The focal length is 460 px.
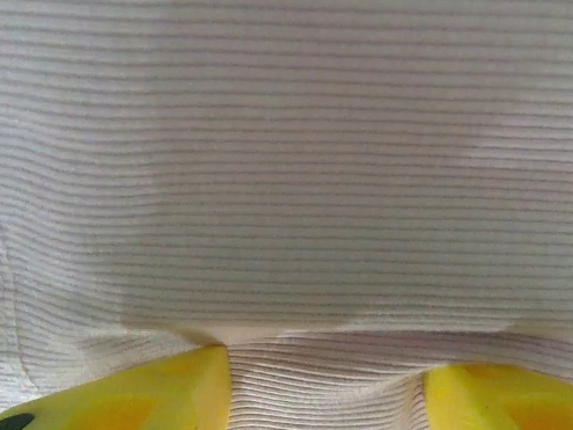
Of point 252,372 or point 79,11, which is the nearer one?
point 79,11

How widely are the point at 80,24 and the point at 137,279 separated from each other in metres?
0.044

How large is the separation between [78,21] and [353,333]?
0.066m

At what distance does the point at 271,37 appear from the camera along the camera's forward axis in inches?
2.37

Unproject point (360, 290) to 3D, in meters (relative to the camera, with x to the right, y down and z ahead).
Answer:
(0.013, 0.013, 0.080)

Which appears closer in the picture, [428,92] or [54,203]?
[428,92]

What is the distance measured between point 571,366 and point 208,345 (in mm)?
69

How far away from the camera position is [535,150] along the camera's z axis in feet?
0.204

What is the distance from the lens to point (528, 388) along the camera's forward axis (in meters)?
0.069

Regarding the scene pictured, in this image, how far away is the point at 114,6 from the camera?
0.062m

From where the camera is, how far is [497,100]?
5.9 centimetres

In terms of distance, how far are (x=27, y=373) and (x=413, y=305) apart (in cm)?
8.7

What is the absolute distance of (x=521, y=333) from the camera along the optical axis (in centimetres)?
8.1

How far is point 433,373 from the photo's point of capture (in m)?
0.086

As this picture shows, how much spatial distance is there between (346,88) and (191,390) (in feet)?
0.171

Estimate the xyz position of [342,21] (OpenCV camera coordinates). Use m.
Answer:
(0.007, -0.025, 0.057)

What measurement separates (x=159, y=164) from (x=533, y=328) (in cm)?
7.1

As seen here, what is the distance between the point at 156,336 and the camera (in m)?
0.090

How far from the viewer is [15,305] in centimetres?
9.9

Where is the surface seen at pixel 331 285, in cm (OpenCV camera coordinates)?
(0.8, 1.2, 8.0)

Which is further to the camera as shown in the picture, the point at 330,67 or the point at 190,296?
the point at 190,296
